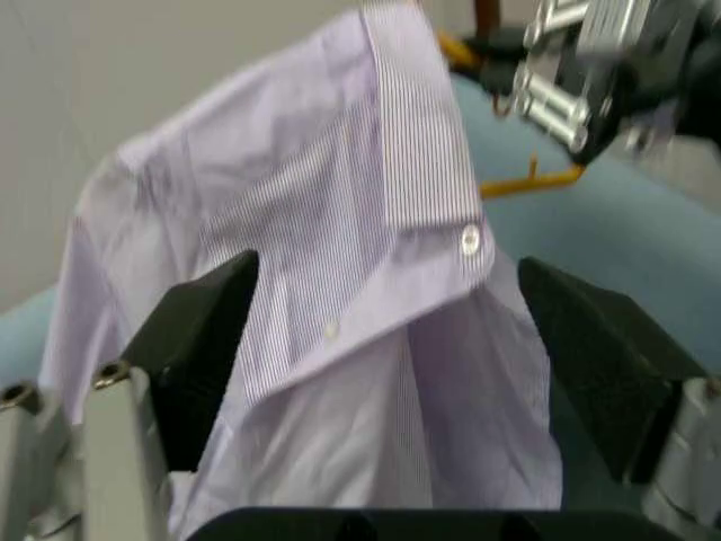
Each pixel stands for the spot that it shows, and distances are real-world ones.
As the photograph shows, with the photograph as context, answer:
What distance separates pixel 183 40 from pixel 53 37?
16.7 cm

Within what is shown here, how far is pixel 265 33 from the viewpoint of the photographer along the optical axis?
24.93 inches

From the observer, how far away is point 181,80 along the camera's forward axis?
0.59m

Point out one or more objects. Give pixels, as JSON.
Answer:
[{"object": "buttoned placket", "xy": [393, 327]}]

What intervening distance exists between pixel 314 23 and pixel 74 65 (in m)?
0.38

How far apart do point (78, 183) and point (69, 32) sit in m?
0.16

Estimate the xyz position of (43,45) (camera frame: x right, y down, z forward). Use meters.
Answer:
(-0.437, -0.236, 0.504)

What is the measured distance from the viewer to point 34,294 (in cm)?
55.0

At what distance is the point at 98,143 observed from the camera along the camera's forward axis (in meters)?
0.56

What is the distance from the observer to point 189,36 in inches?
22.88

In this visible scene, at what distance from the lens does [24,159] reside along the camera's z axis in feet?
1.71

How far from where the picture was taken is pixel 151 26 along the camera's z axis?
55.6 centimetres

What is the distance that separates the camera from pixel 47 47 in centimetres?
50.7

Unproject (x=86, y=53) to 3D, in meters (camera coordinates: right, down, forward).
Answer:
(-0.395, -0.239, 0.527)

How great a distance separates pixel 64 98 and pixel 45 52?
47 mm
